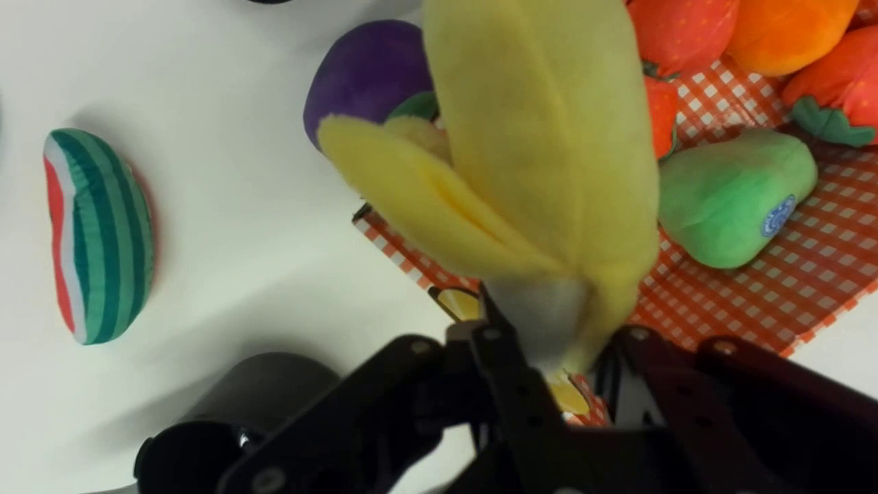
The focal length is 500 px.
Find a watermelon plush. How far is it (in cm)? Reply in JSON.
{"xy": [99, 210], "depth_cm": 28.5}
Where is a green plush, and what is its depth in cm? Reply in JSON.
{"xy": [736, 182], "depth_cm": 23.8}
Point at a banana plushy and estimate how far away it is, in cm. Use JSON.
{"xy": [519, 194], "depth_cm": 12.5}
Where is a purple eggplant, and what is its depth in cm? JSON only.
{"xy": [373, 83], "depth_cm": 24.2}
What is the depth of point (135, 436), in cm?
36.7
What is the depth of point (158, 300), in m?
0.342
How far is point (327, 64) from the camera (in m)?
0.254
